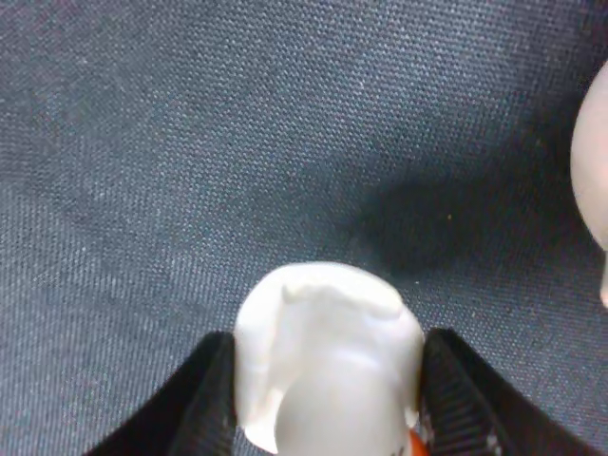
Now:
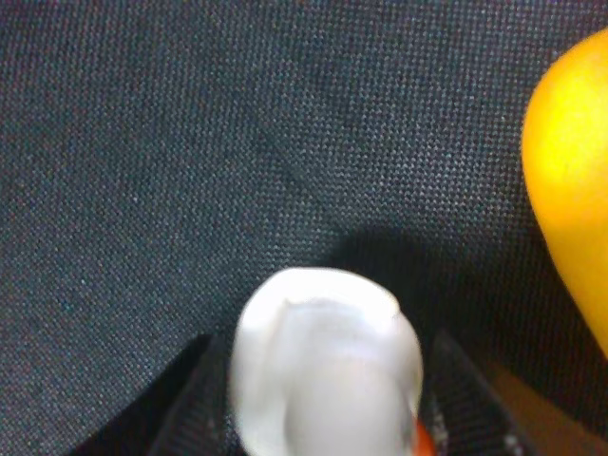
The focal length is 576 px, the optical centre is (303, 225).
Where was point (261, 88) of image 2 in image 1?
out of view
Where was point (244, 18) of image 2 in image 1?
out of view
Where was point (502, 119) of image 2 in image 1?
out of view
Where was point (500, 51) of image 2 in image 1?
out of view
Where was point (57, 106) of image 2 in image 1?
out of view
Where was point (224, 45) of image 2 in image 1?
out of view
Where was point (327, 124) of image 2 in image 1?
out of view
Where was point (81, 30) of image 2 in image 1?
out of view
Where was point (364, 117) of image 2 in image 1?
out of view
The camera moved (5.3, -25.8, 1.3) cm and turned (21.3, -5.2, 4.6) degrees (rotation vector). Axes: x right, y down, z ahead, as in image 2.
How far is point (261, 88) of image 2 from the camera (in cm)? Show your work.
In image 1: out of view, so can't triangulate
Depth ≈ 15.6 cm
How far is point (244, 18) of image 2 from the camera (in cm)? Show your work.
In image 1: out of view, so can't triangulate
Depth ≈ 15.5 cm
